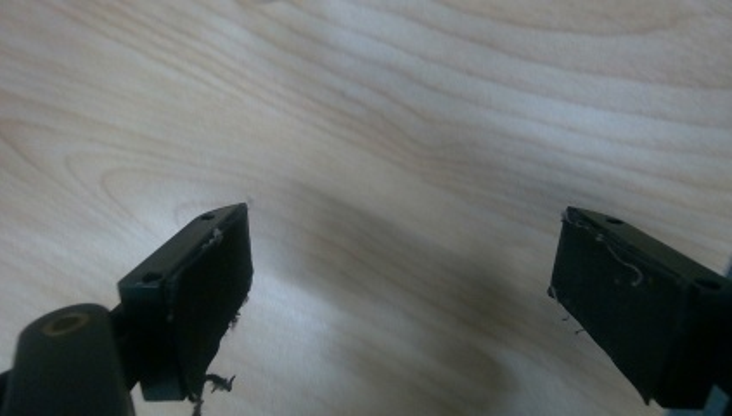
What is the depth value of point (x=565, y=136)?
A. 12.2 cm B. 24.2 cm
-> A
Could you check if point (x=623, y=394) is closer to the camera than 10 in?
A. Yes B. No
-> A
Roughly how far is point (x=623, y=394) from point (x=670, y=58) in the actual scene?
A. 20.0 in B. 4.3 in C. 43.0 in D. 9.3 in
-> B
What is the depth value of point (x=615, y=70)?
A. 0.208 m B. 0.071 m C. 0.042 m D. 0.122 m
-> D
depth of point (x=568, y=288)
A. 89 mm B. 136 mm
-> A
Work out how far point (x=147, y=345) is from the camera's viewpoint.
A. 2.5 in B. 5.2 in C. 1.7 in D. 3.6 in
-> A
